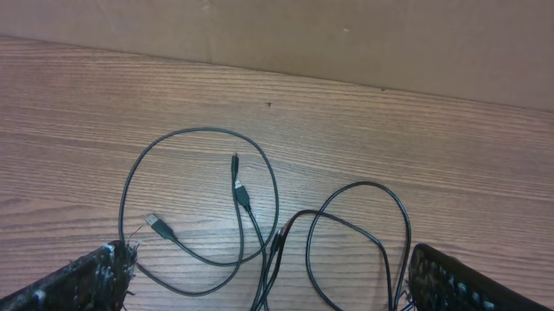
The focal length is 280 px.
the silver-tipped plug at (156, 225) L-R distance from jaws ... left by 6 in
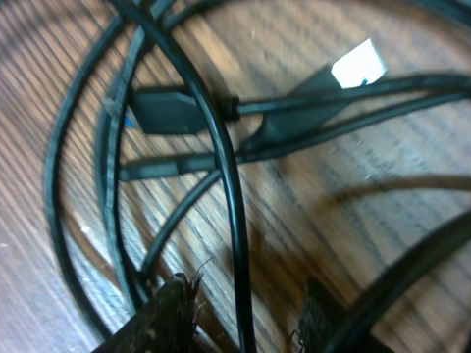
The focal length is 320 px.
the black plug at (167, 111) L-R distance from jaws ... left by 1 in
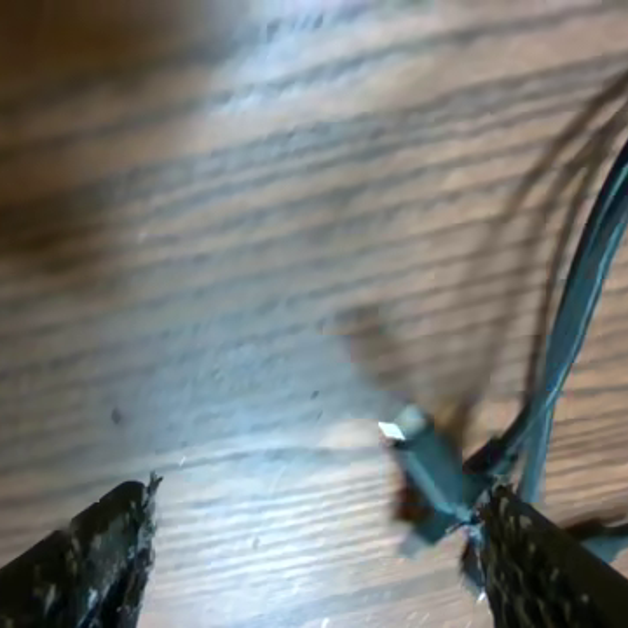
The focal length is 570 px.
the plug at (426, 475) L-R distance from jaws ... right by 1 in
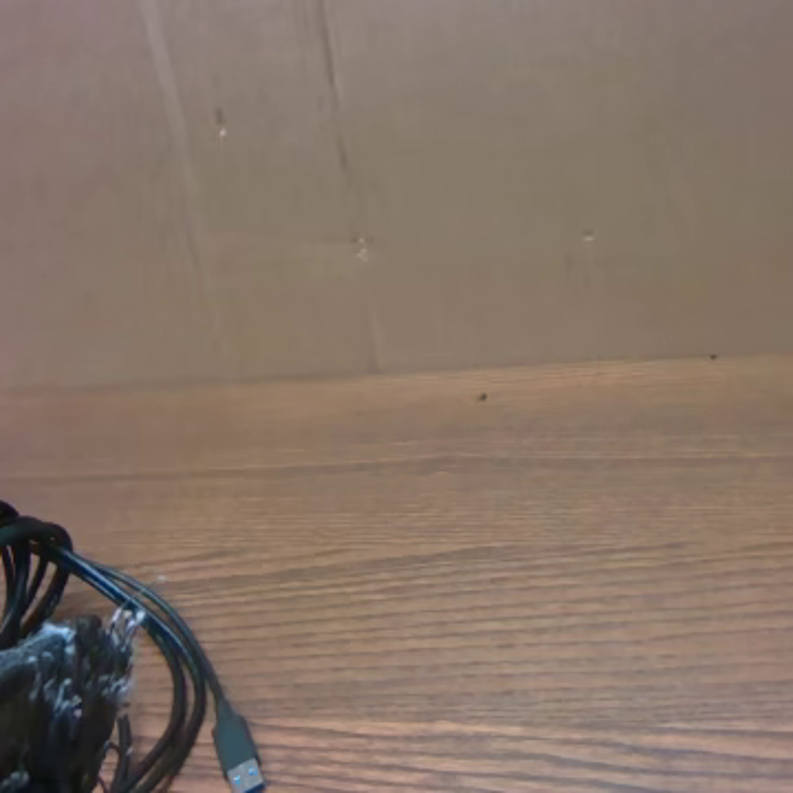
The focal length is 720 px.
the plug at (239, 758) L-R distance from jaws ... left by 4 in
